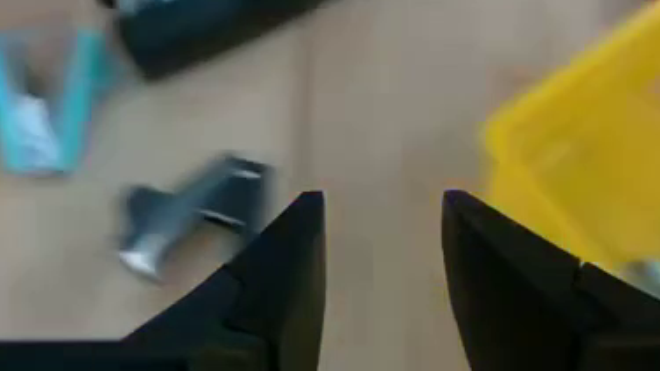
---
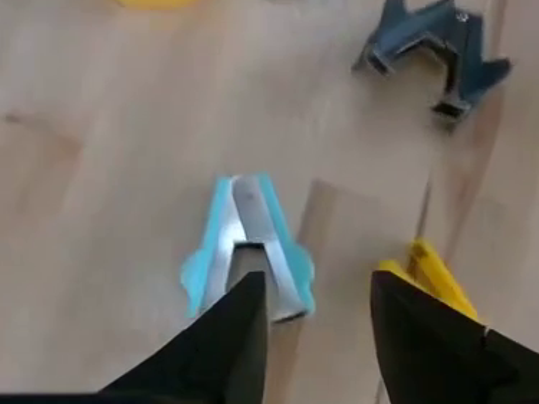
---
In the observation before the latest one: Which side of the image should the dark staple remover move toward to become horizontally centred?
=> Right.
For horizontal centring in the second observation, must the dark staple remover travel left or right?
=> Left.
